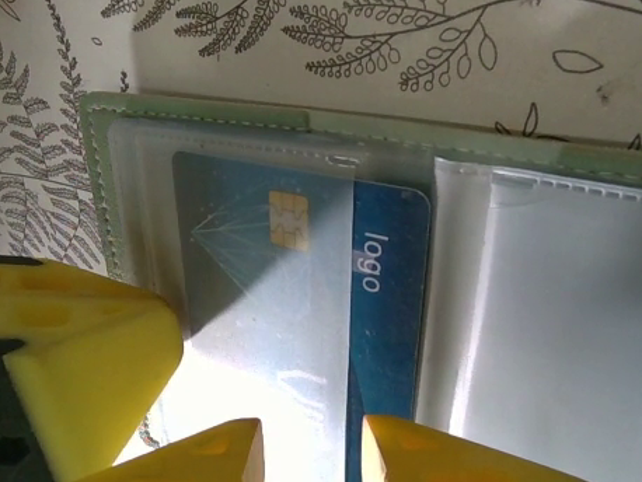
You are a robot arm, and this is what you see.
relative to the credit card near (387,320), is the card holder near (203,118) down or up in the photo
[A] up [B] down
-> A
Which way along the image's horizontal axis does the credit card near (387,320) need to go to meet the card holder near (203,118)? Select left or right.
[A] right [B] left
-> B
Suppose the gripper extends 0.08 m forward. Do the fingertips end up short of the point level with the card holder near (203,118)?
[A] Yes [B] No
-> B
